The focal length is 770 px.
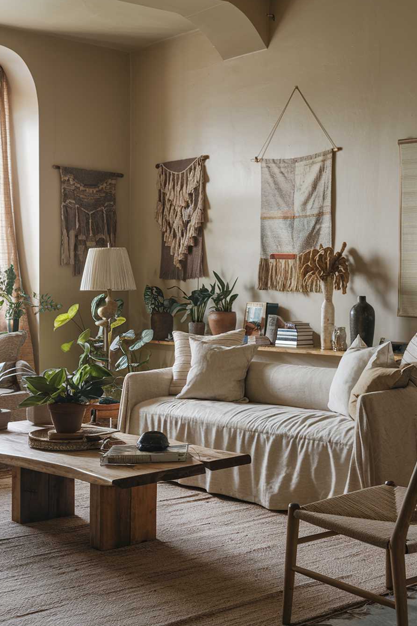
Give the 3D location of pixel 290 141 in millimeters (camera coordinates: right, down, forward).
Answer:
(558, -1165, 5285)

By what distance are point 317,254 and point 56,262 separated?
91.7 inches

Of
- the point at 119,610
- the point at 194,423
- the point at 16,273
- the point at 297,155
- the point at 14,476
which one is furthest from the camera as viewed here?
the point at 16,273

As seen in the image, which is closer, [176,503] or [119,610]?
[119,610]

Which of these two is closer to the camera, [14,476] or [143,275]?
[14,476]

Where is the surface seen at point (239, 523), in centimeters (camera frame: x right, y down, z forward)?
(15, 103, 378)

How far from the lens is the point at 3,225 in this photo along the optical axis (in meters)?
6.27

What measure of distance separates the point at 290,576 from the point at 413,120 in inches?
117

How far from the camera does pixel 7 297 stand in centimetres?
607

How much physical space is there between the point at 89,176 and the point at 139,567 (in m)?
3.98

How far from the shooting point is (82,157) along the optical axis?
6.39 m

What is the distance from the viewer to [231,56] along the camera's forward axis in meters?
5.68

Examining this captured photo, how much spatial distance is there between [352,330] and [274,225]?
109cm

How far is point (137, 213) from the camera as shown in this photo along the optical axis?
6657 millimetres

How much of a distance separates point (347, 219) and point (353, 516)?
2.79m

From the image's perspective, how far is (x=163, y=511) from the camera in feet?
13.0

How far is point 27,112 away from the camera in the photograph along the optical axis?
620 cm

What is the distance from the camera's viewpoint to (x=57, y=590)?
289 centimetres

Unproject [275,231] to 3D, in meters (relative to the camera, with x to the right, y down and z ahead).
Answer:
(0.47, -0.57, 5.42)

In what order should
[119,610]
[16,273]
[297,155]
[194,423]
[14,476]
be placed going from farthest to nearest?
[16,273], [297,155], [194,423], [14,476], [119,610]

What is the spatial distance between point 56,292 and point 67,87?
166cm

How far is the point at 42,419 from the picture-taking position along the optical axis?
13.1 ft

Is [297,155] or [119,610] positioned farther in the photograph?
[297,155]
